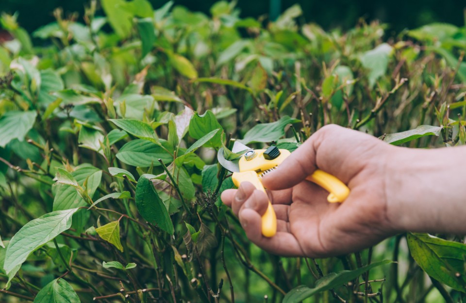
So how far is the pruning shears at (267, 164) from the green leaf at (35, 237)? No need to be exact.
25 cm.

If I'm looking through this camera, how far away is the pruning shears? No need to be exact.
61 cm.

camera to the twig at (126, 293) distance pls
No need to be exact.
62 cm.

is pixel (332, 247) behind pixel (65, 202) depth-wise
No.

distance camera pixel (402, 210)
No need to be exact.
52 cm.

